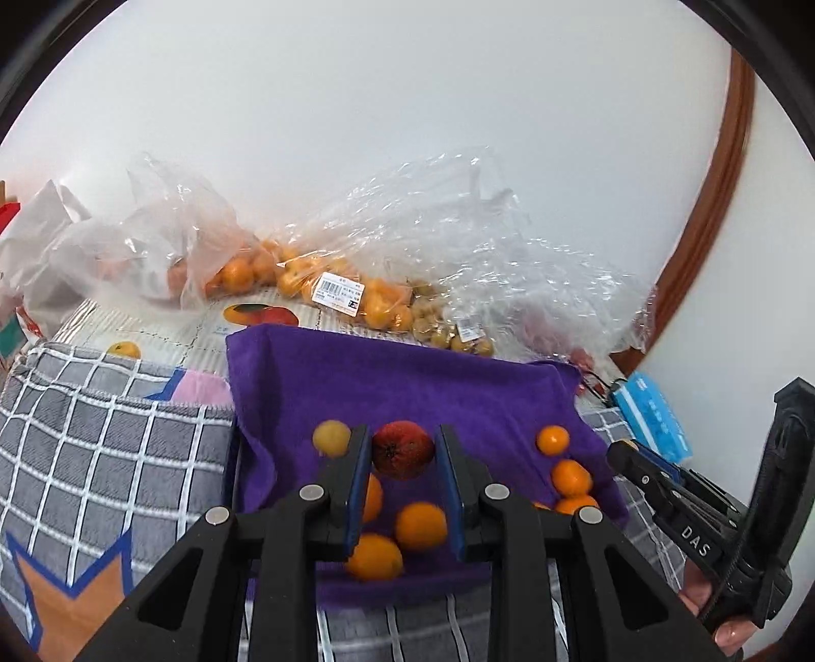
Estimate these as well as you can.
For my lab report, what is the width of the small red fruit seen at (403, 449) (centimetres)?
2.3 centimetres
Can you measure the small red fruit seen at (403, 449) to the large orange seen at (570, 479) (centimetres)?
20.9 centimetres
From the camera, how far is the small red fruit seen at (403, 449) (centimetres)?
11.1 centimetres
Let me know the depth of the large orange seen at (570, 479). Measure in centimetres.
23.6 centimetres
